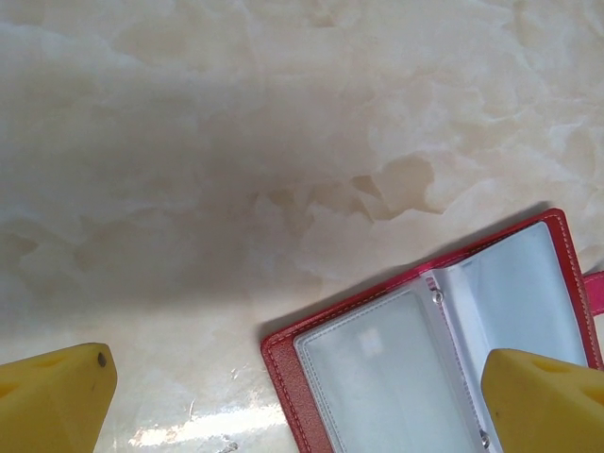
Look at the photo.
Calculate the tool-frame translation, excluding approach, that aligns the gripper with the red folding card holder at x=349, y=368.

Right by 0.021m / down by 0.048m

How far should you strafe to line up with the red strap at x=595, y=280?

Right by 0.152m

How far does the arm still need to advance before the fingertips are even with the red strap at x=595, y=280?

0.090m

